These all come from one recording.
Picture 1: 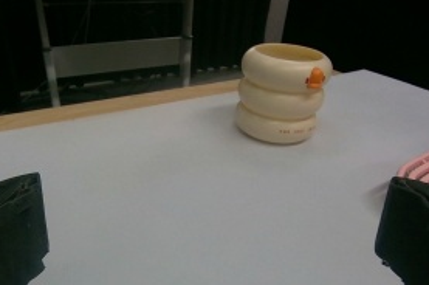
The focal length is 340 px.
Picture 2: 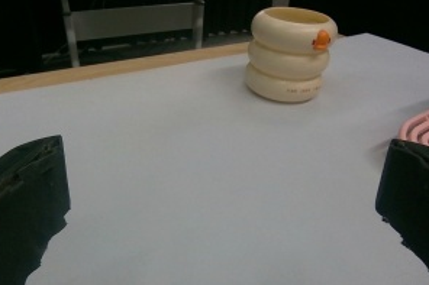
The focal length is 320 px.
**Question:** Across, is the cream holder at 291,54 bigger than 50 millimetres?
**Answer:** Yes

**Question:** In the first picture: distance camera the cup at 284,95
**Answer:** 370 millimetres

